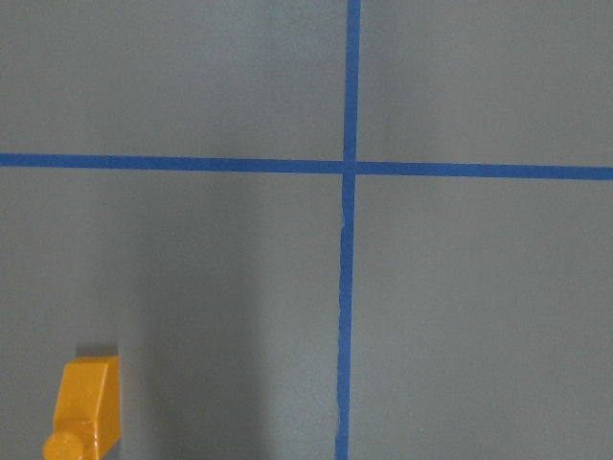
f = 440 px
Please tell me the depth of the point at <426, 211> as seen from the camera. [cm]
Approx. 33.8 cm.
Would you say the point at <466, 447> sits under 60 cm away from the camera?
Yes.
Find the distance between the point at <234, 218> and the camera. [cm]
Approx. 33.8 cm.
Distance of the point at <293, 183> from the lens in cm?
Approx. 33.8 cm.
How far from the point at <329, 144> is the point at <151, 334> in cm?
Approx. 19.9 cm.
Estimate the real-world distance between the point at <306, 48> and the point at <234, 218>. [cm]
Approx. 14.1 cm.
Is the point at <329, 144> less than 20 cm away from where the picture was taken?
No.
